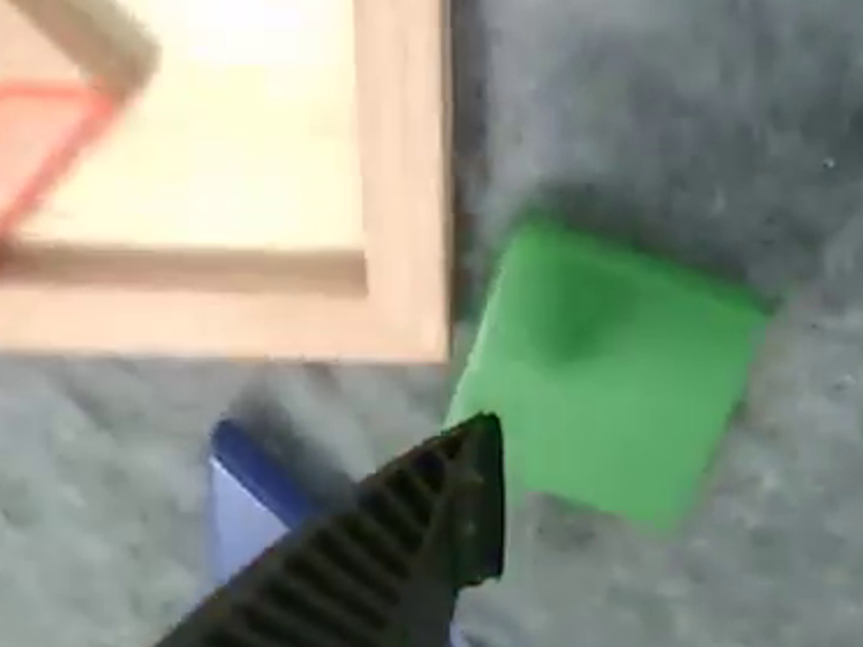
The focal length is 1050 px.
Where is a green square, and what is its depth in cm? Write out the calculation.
Position in the image: (611, 358)
Edge pixels: (478, 332), (728, 421)
Size in pixels = sqrt((728 - 478)^2 + (421 - 332)^2) = 265 px
Physical size: about 3.6 cm
Distance = focal length * physical size / size in pixels = 1050 * 3.6 / 265 = 14.3 cm
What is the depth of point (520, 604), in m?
0.165
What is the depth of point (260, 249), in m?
0.142
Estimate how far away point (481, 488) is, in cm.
11.2
